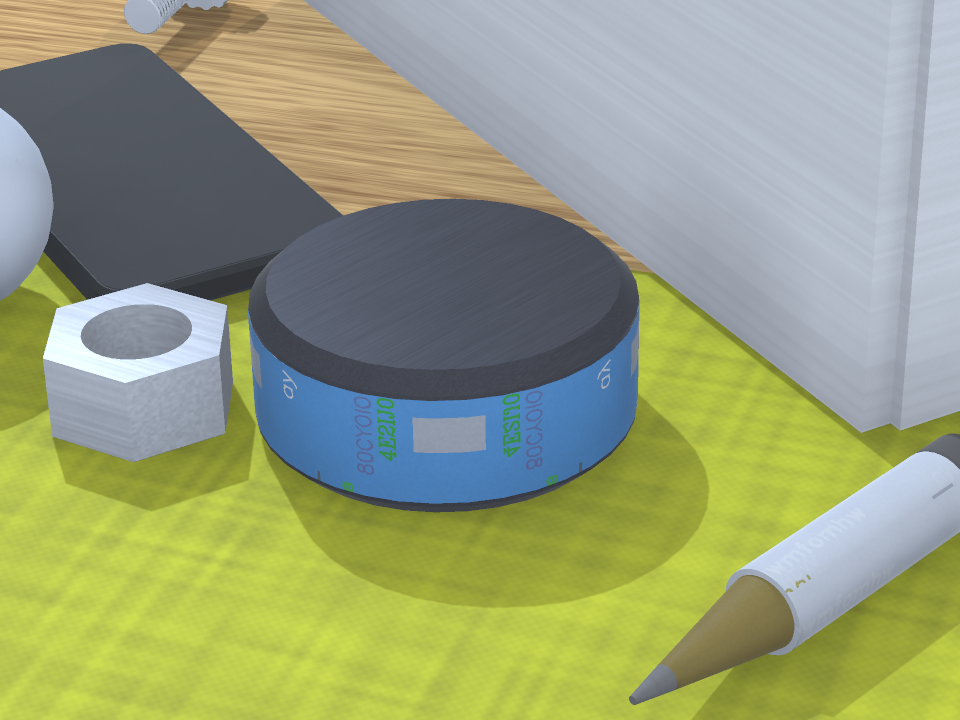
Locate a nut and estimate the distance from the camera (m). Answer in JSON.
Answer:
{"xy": [139, 390], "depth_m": 0.543}

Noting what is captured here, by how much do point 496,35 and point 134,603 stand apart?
21.6cm

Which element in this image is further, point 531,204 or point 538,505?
point 531,204

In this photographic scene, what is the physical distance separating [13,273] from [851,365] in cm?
19.6

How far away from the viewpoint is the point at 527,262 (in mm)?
553

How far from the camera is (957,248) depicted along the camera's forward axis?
0.54 meters

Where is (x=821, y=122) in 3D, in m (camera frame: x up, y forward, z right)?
(0.050, 0.535, 0.072)

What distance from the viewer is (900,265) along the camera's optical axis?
53.5 centimetres

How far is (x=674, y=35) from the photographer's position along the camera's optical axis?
0.58 metres

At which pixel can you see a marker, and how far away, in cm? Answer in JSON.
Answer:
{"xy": [821, 569], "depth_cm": 48.4}

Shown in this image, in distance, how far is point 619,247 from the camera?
62.8 centimetres

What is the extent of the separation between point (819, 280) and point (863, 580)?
8.6 cm

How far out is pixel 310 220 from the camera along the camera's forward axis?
2.053 feet

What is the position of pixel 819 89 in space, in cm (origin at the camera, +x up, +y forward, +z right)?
(5.7, 53.2, 7.2)

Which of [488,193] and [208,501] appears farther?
[488,193]

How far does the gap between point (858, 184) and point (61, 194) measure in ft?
0.71

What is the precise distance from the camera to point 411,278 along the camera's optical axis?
0.55 m

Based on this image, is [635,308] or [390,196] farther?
[390,196]

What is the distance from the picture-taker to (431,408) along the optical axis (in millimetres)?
514
